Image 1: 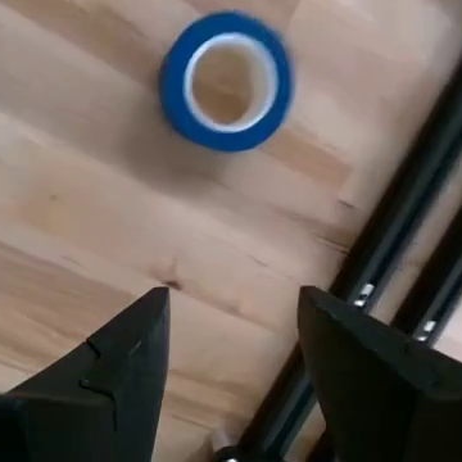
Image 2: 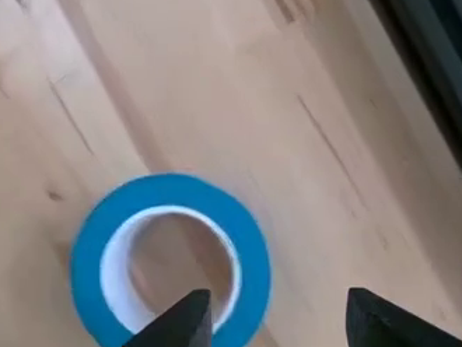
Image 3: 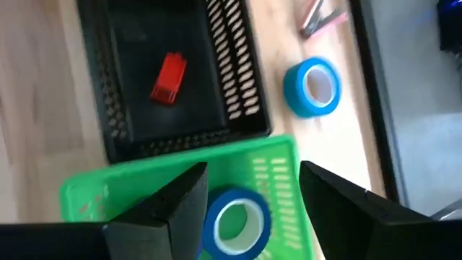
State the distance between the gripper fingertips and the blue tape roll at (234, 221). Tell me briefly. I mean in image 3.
12.0 centimeters away.
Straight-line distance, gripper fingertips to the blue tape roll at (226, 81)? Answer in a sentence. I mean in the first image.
I estimate 13.7 centimeters.
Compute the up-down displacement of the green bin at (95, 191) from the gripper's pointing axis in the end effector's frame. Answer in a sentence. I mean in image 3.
I'd say 3.5 centimeters down.
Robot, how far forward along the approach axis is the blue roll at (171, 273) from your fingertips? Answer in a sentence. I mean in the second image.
It's 4.6 centimeters.
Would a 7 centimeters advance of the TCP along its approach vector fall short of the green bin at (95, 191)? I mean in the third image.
no
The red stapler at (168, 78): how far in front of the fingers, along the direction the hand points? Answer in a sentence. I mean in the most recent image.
It's 8.3 centimeters.
